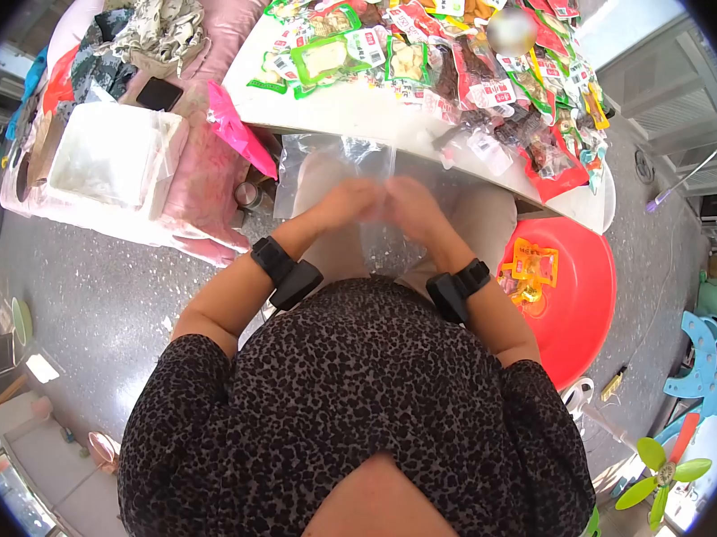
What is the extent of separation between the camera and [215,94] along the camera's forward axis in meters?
0.369

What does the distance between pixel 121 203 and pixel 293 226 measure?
37.6 centimetres

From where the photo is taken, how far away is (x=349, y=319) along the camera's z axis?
0.254 metres

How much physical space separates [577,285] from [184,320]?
1.236 m

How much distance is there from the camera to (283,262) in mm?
329

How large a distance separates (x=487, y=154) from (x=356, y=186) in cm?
21.9

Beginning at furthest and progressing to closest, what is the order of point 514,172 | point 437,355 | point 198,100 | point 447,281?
point 198,100 → point 514,172 → point 447,281 → point 437,355

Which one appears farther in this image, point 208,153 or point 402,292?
point 208,153

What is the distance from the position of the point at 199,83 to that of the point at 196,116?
0.087 metres

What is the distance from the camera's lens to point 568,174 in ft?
1.149

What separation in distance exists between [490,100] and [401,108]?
14.9 cm

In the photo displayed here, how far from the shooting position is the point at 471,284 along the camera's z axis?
0.344 meters

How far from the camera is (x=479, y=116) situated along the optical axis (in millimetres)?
344

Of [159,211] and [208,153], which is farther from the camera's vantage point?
[208,153]

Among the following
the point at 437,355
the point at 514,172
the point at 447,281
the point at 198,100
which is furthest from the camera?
the point at 198,100

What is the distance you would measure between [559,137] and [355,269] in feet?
1.524

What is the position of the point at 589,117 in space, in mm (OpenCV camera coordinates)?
(495, -323, 358)

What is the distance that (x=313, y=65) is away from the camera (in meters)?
0.338

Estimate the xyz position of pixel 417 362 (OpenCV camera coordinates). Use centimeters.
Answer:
(4.9, 7.7, 21.4)

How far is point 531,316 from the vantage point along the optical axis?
2.944 feet

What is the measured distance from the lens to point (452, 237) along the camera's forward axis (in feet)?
1.155

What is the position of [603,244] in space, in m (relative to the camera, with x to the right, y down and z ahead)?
(0.909, -0.090, 0.708)

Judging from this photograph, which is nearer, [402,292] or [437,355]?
[437,355]
